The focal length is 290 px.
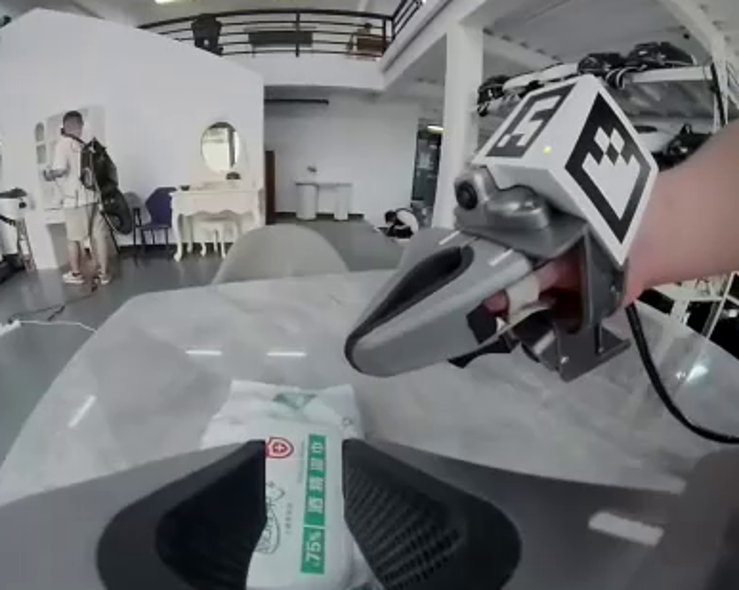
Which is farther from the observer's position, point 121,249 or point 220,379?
point 121,249

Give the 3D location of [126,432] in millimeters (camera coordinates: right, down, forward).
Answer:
(-203, 121, 177)

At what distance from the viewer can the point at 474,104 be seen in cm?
233.6

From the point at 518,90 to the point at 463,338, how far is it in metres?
2.22

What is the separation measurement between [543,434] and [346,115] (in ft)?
20.40

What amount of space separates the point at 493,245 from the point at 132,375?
0.35 meters

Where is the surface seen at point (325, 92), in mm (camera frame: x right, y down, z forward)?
(-672, -3763, 4673)

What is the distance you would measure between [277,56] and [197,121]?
6.522 feet

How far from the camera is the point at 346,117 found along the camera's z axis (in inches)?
205.94

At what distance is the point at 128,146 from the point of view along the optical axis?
95.83 inches

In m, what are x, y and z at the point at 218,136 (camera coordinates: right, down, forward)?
(-1.669, -1.872, 2.778)

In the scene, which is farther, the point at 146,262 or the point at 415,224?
the point at 415,224

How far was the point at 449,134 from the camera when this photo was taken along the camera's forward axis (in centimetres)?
249.9

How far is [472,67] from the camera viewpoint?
2.22 metres

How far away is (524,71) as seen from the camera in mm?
2892

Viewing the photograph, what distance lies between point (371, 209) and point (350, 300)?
601.7 cm

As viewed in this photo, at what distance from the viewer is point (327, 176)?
5.64m

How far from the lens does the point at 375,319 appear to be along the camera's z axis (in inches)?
6.51

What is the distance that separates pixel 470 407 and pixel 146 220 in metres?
3.87

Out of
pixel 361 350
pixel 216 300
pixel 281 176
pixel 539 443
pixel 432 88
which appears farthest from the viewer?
pixel 281 176

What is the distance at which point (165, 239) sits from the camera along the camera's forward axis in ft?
9.55

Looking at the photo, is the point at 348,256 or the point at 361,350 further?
the point at 348,256

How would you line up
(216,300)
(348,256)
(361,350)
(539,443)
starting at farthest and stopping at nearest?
(348,256)
(216,300)
(539,443)
(361,350)
